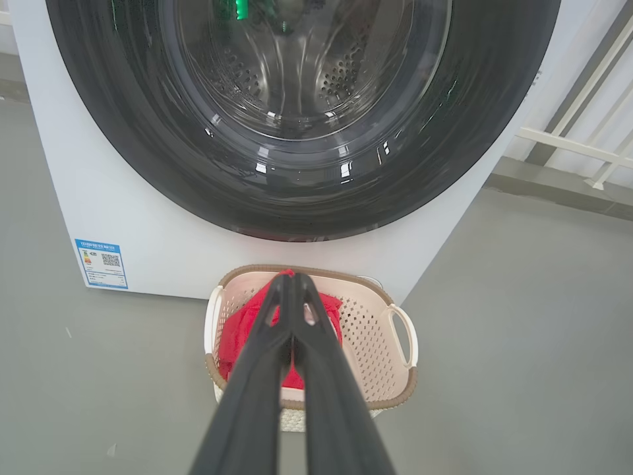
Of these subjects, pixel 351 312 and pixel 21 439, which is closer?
pixel 21 439

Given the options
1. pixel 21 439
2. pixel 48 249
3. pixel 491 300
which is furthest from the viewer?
pixel 491 300

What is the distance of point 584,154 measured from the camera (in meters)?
1.456

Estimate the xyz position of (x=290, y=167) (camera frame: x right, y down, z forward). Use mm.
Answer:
(-38, -101, 464)

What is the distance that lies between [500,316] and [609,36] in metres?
1.129

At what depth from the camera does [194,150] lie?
0.412 meters

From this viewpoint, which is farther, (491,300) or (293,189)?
(491,300)

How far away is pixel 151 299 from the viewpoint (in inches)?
22.31

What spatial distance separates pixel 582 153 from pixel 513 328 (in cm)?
107.6

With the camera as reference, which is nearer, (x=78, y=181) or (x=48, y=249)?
(x=78, y=181)

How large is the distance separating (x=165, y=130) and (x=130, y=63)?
0.261 ft

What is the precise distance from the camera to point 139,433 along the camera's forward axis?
1.346 ft

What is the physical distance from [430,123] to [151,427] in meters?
0.570

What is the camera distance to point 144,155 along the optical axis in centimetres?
37.9

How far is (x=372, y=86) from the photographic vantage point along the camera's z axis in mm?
438

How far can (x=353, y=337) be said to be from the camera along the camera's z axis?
62.9 centimetres

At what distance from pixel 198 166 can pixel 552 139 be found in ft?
5.255

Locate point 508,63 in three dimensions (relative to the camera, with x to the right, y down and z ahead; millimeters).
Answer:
(213, -193, 371)

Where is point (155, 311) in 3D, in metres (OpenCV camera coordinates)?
(-0.292, 0.134, 0.553)

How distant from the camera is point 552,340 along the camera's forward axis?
0.878m

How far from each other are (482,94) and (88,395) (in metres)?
0.663

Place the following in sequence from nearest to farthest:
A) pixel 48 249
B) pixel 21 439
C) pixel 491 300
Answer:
1. pixel 21 439
2. pixel 48 249
3. pixel 491 300

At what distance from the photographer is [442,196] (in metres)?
0.492
